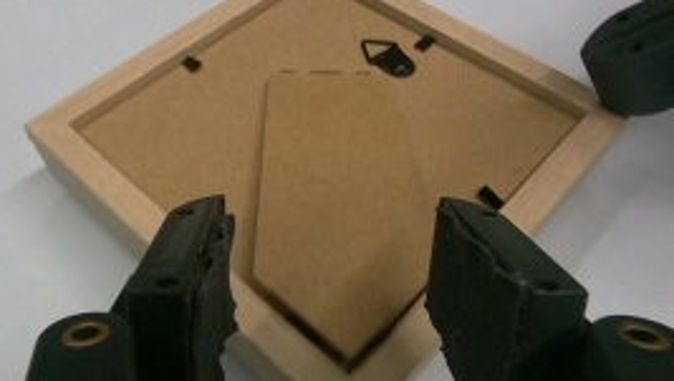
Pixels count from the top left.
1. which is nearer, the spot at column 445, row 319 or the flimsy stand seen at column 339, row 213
The spot at column 445, row 319 is the nearer one.
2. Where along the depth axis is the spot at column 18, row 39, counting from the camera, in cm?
Its depth is about 21.4 cm.
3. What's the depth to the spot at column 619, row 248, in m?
That's 0.169 m.
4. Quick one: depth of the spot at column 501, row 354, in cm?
The depth is 7.3 cm.
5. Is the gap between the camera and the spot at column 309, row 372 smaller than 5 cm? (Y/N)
N
